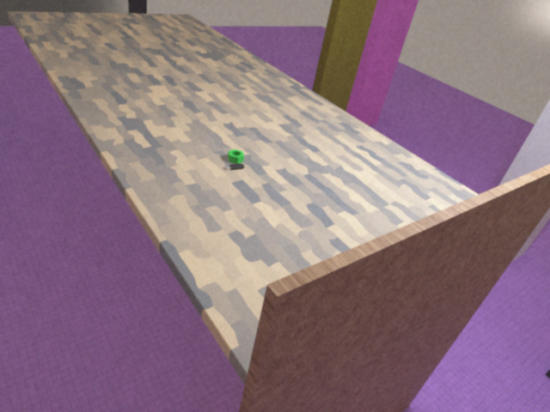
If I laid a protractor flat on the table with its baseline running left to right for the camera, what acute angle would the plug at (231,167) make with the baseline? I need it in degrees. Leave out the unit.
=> 24
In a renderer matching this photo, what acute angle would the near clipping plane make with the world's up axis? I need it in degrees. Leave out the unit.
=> 36
